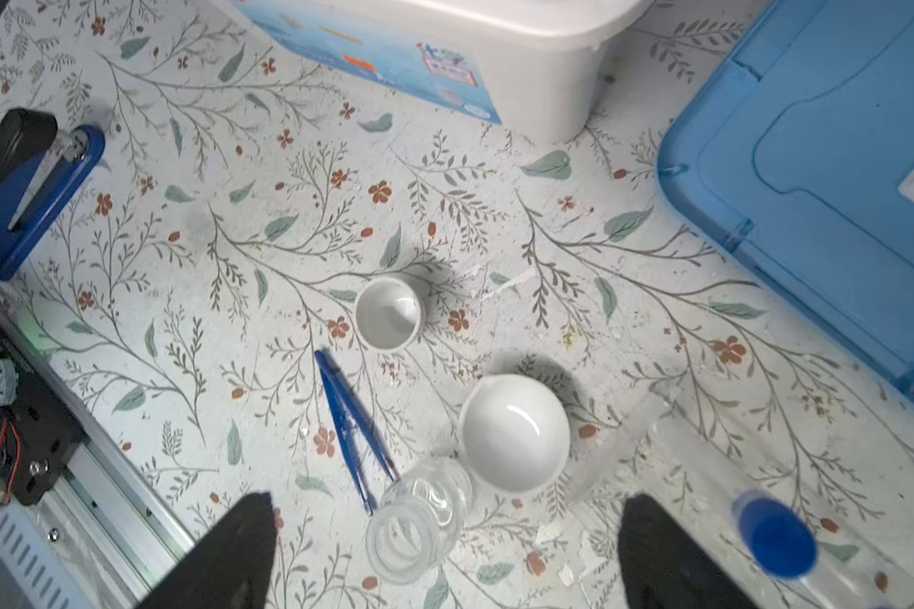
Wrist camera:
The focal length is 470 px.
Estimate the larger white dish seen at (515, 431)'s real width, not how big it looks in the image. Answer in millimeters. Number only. 67
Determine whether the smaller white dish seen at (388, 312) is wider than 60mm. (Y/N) N.
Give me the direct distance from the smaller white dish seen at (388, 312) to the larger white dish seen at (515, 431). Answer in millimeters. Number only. 109
